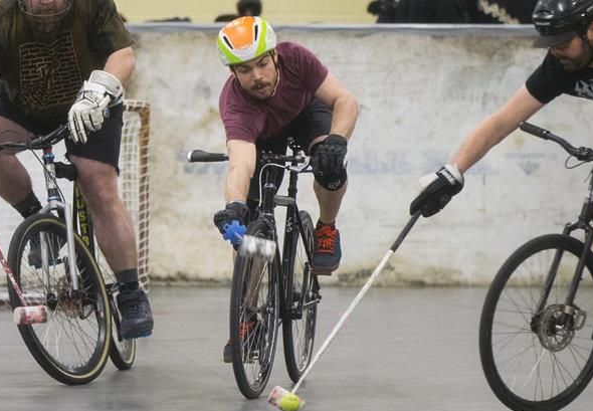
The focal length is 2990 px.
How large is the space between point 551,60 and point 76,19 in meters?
2.35

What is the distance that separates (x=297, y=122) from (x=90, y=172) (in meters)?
0.91

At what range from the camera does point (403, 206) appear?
1873cm

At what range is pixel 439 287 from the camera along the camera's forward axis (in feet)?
61.6

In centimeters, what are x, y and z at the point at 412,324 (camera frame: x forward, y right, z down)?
(1600, 62, 63)

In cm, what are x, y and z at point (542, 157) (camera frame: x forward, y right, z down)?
(1869, 154, -30)

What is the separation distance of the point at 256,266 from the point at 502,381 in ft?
3.59

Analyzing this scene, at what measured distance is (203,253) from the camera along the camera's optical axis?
18859 millimetres

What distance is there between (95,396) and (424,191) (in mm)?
1719

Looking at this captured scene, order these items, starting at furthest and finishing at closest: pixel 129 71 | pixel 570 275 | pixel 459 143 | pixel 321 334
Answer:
pixel 459 143, pixel 321 334, pixel 129 71, pixel 570 275

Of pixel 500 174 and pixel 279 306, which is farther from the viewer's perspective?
pixel 500 174

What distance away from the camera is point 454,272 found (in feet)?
61.7

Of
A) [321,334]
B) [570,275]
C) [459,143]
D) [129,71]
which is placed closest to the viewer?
[570,275]

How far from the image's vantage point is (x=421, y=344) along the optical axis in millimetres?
14700

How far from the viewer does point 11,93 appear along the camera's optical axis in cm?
1290

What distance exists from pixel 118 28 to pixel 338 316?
151 inches

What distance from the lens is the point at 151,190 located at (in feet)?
61.7

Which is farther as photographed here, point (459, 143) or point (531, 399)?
point (459, 143)

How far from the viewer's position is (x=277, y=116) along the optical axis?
12.5m

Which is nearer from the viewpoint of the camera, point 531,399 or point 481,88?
point 531,399

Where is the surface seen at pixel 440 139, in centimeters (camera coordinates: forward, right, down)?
(1873, 90, -42)

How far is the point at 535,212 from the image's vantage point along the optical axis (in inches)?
737

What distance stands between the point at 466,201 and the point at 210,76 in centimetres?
179
